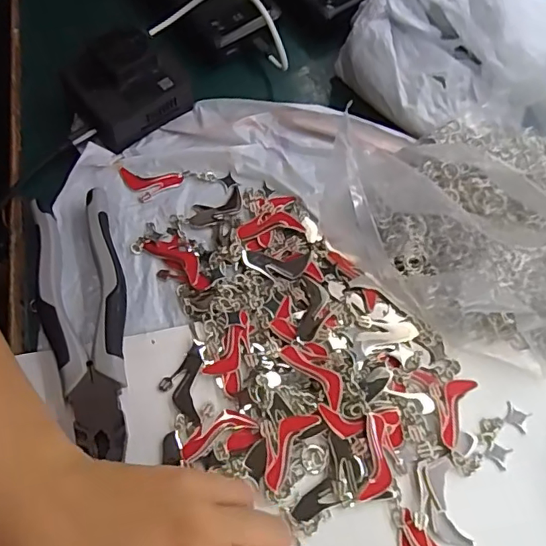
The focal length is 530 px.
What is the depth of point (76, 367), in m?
0.319
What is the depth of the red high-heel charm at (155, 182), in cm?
38.1
